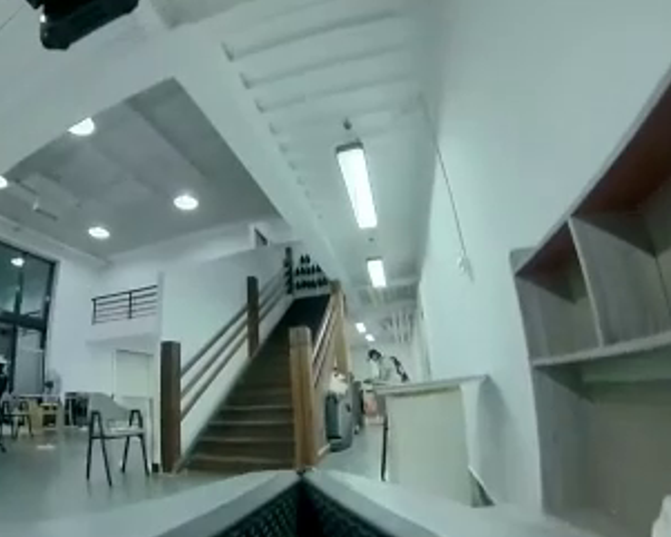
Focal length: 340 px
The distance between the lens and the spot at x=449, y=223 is 2.2 m.
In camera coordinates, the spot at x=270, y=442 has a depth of 2.9 m.
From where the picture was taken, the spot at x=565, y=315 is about 0.7 m away.
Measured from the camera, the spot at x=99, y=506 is 1.6 m away.
